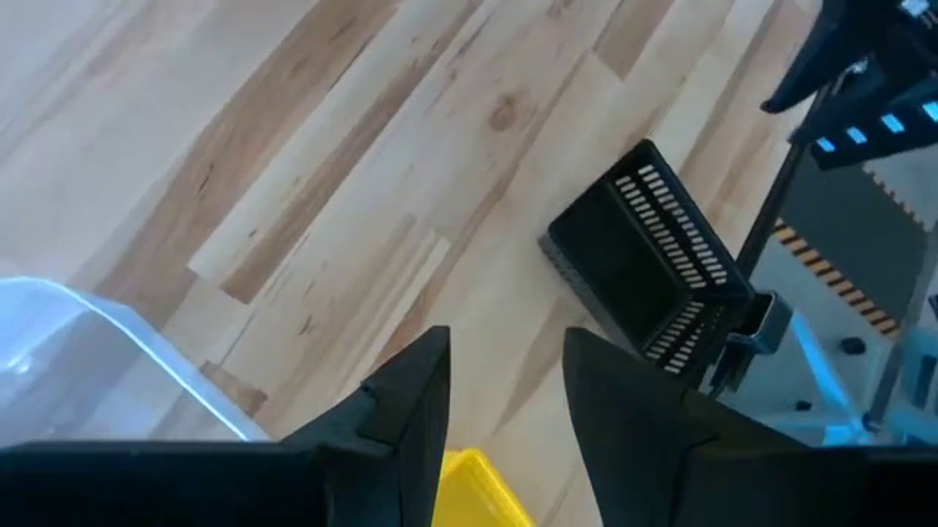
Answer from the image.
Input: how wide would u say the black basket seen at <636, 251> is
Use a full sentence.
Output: The physical width of the black basket seen at <636, 251> comes out to 11.0cm.
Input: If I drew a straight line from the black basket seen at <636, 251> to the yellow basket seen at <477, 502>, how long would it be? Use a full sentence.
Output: The actual distance between the black basket seen at <636, 251> and the yellow basket seen at <477, 502> is close to 23.5cm.
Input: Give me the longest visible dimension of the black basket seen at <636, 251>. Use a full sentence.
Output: Measured end to end, the black basket seen at <636, 251> is approximately 16.6cm.
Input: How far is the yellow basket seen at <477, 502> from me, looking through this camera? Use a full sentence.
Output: From the lens, the yellow basket seen at <477, 502> is about 32.5cm away.
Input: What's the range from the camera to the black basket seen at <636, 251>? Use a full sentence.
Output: Measured from the camera, the black basket seen at <636, 251> is 40.1cm away.
